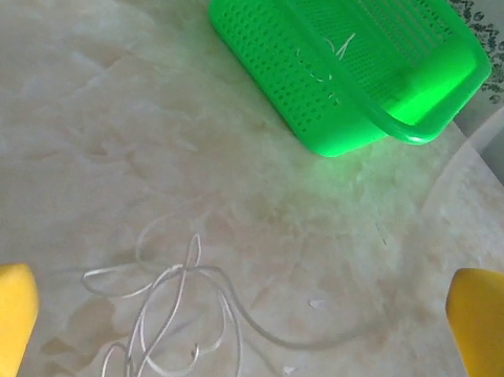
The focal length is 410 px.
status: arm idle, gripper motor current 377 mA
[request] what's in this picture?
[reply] A bright green basket and a loose tangle of pale cord sit on a beige marbled surface, with yellow gripper fingertips at the left and right edges.
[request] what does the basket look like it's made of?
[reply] It looks like molded plastic.
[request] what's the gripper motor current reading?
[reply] 377 mA
[request] how much do we shift the wrist sideways to center the fingers on the green basket @ column 266, row 40
Measure in millimetres.
[reply] right: 21 millimeters
